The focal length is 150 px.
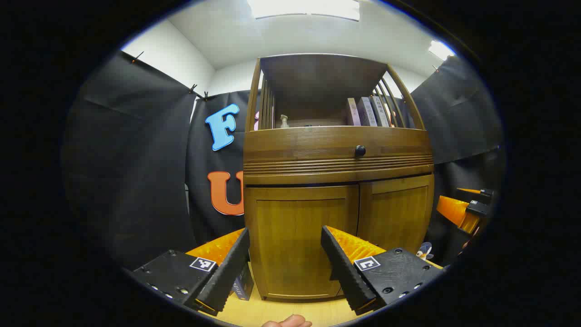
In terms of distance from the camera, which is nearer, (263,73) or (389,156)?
(389,156)

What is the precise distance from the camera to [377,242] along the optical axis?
283 millimetres

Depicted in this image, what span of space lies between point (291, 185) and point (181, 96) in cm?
98.5

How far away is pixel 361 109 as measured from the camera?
0.58 m

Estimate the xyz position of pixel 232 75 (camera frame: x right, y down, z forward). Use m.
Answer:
(-0.724, -1.270, 1.384)

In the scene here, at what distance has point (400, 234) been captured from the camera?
275 mm

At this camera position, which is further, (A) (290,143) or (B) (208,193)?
(B) (208,193)

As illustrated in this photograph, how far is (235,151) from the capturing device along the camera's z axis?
79.3 cm

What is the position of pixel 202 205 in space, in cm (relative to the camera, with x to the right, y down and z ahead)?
(-52.6, 28.2, 72.8)

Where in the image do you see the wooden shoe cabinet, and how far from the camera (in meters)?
(338, 181), 0.306 meters

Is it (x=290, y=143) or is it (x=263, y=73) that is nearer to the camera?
(x=290, y=143)

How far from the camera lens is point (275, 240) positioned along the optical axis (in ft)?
0.99

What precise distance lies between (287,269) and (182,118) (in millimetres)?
1016

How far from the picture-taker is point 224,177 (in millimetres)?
760

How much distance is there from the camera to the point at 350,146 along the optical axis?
0.32m

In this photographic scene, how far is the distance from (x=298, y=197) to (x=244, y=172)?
5.47 inches

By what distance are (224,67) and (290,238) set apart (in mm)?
2232

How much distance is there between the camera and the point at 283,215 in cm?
30.8
